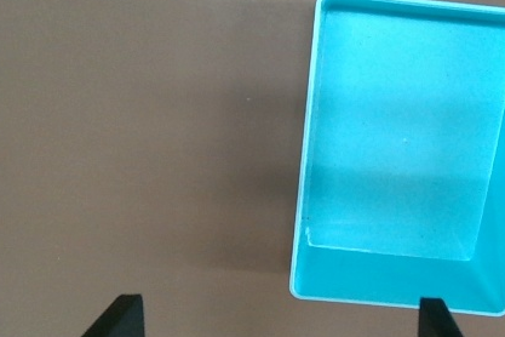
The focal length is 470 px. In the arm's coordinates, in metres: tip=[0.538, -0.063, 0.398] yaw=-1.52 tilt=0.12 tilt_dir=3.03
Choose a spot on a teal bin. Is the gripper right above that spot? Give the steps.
Teal bin: pixel (436, 95)
Where the gripper would land: (308, 129)
Gap right in the image ~ 0.147 m
Gap up in the image ~ 0.020 m
Image right, in the arm's axes = (cos(yaw), sin(yaw)) = (cos(-1.52), sin(-1.52)) = (0.051, -0.999)
Image up, in the arm's axes = (-sin(yaw), cos(yaw)) = (0.999, 0.051)
Move = gap right * image right + gap up * image up = 0.147 * (0.051, -0.999) + 0.020 * (0.999, 0.051) = (0.027, -0.146) m
New position = tip + move = (0.538, -0.063) + (0.027, -0.146) = (0.565, -0.209) m
Distance to move = sqrt(0.027**2 + (-0.146)**2) = 0.148 m
Lined up (within 0.02 m)? 0.148 >= 0.02, so no
